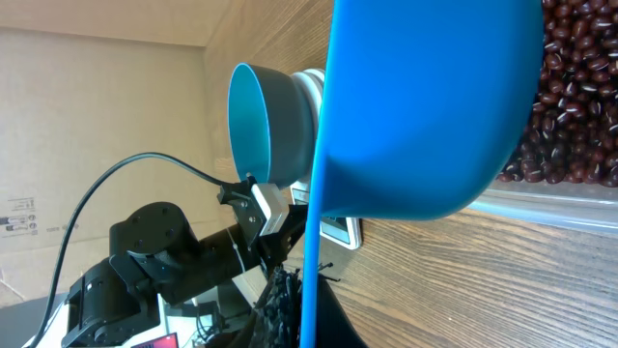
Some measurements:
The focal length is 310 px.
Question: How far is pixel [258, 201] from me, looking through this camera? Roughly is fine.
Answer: 31 centimetres

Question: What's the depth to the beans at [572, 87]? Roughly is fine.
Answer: 16 centimetres

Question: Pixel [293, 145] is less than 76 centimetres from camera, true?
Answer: Yes

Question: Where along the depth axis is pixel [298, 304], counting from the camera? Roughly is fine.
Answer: 7 centimetres

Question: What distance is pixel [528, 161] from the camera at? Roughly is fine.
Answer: 17 centimetres

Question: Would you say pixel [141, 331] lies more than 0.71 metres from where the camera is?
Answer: No

